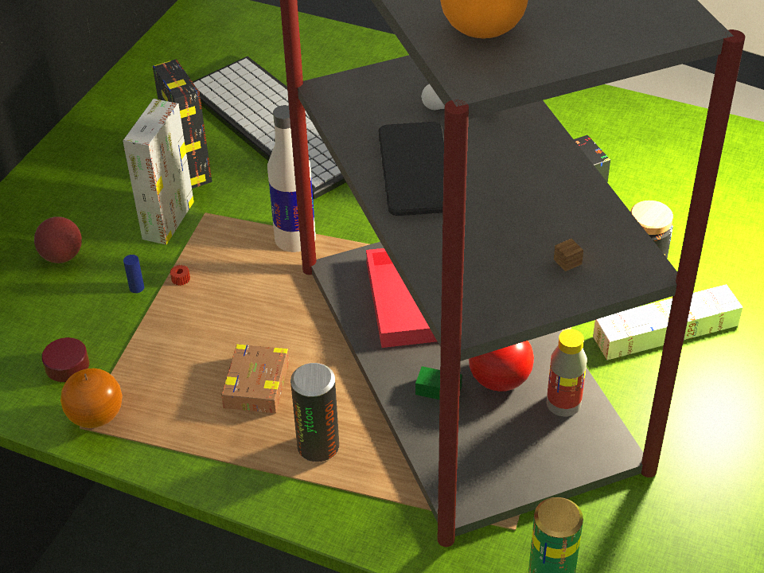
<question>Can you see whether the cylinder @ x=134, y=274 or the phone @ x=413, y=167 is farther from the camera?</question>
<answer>Looks like the cylinder.</answer>
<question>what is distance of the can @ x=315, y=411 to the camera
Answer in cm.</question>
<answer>I'd say 161cm.</answer>
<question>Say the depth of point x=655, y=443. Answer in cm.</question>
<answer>Approximately 161cm.</answer>
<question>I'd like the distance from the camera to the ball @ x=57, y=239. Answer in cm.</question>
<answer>191cm.</answer>
